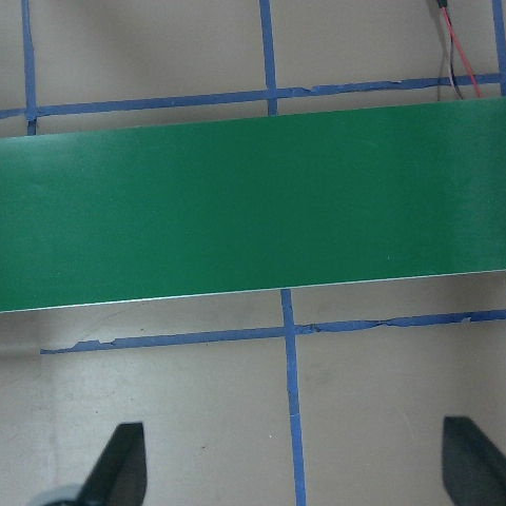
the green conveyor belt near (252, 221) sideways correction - Left: 1.4 cm
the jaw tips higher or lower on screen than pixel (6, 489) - Higher
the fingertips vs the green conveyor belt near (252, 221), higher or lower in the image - Lower
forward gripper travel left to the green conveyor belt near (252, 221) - 26.3 cm
